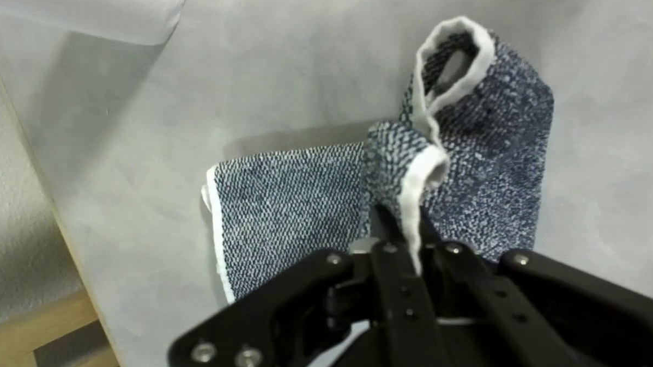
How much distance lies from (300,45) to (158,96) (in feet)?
0.43

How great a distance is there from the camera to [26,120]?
0.37 metres

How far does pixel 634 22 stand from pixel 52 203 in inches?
19.79

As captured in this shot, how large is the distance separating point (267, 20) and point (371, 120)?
11.3 centimetres

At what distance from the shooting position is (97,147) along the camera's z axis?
1.184 ft

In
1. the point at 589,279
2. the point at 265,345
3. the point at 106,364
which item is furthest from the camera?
the point at 106,364

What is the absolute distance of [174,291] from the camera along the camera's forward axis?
0.37 meters

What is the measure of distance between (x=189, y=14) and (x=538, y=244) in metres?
0.34

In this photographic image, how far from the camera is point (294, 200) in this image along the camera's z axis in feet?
0.99

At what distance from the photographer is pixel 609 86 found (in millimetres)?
288

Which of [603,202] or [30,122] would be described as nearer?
[603,202]

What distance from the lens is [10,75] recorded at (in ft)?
1.20

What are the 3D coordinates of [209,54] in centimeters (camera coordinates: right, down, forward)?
(-9.6, -10.6, 33.0)

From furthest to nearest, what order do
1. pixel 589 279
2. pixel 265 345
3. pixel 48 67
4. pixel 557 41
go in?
pixel 48 67 → pixel 557 41 → pixel 589 279 → pixel 265 345

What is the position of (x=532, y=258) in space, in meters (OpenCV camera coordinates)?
(0.062, 0.023, 0.119)

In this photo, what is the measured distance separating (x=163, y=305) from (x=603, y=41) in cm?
42.3

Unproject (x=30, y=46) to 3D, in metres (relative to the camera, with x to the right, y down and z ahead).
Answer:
(-0.263, -0.122, 0.358)

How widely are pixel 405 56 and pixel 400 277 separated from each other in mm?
239

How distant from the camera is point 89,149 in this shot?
1.190ft

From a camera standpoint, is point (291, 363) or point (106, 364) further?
point (106, 364)

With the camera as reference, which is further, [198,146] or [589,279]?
[198,146]

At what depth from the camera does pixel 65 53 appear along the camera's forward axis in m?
0.35

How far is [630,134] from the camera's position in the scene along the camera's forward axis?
290 millimetres
